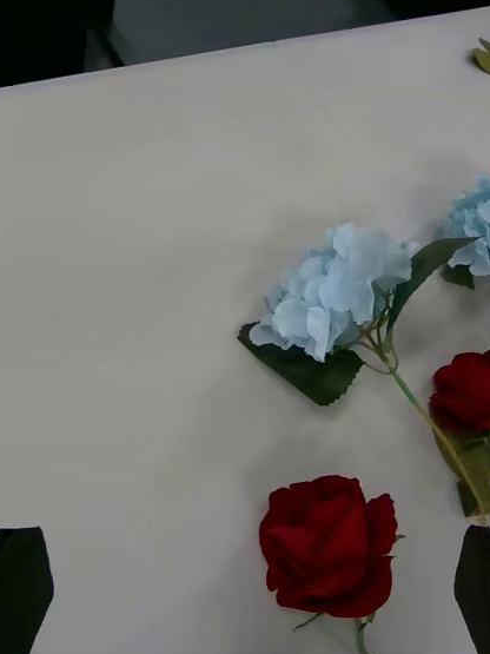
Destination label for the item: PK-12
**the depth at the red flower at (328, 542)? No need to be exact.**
28 centimetres.

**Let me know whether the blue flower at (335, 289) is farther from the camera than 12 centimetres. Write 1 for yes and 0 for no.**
1

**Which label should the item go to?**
The item should go to PK-12.

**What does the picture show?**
Red roses and pale blue flowers with green leaves lie on a light surface, with dark gripper fingers at the lower edges.

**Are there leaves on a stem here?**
Yes, there are leaves on a stem.

